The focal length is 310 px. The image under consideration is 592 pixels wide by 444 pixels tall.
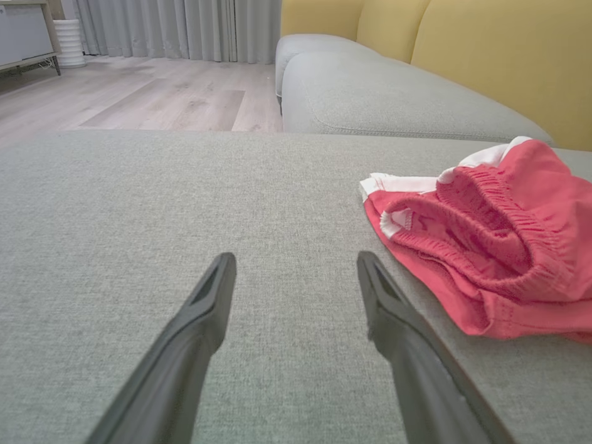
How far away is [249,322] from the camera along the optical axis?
15.9 centimetres

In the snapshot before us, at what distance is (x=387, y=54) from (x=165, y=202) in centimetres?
191.1

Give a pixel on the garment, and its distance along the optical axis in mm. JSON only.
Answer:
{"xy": [520, 249], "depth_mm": 158}

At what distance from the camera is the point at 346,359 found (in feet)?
0.483

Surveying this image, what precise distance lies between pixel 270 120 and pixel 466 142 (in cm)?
140.5

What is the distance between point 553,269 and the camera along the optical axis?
0.473 ft

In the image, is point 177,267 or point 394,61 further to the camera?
point 394,61

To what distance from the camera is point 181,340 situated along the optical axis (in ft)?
0.227

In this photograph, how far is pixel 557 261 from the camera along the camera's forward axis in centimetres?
14.7

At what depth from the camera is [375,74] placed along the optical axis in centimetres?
89.6

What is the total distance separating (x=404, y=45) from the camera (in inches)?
62.18

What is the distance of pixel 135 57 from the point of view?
10.654 feet

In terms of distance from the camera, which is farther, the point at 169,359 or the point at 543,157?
the point at 543,157

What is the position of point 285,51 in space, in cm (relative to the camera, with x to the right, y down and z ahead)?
(-6.1, -95.0, 174.3)

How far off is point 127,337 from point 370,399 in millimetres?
121

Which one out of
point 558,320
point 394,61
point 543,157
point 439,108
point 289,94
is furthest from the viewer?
point 394,61

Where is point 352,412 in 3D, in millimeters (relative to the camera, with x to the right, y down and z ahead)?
(25, 83, 129)

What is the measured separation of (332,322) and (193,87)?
2445 millimetres
